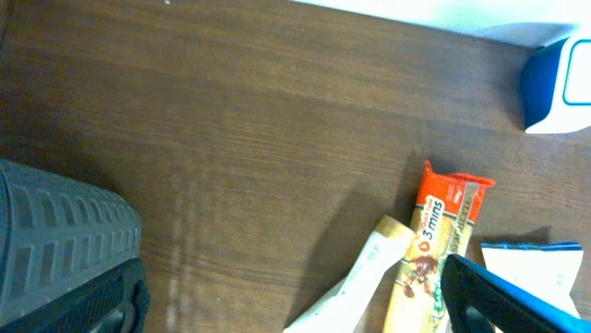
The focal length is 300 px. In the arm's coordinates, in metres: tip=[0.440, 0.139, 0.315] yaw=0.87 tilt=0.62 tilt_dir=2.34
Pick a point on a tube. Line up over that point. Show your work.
Tube: pixel (333, 315)
Going straight down, the gripper lands at: (277, 227)
Error right in the picture ≈ 0.078 m
Error up in the picture ≈ -0.116 m
Picture right, in the arm's axes = (cos(yaw), sin(yaw)) = (cos(0.87), sin(0.87)) = (0.645, 0.764)
Picture up, in the arm's axes = (-sin(yaw), cos(yaw)) = (-0.764, 0.645)
Move = error right * picture right + error up * picture up = 0.078 * (0.645, 0.764) + (-0.116) * (-0.764, 0.645) = (0.139, -0.015) m
Target = tip + move = (0.440, 0.139) + (0.139, -0.015) = (0.579, 0.124) m
Length of the move = sqrt(0.139^2 + (-0.015)^2) = 0.140 m
Lined up already (within 0.02 m)? 0.140 >= 0.02, so no
